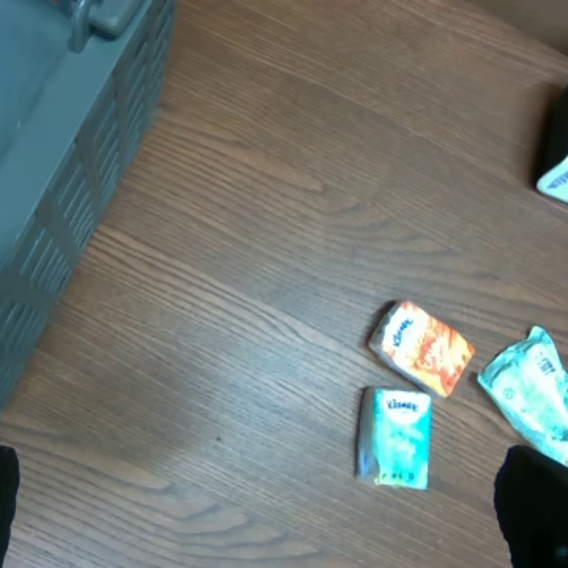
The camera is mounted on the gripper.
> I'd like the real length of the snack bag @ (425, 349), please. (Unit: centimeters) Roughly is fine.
8 centimeters
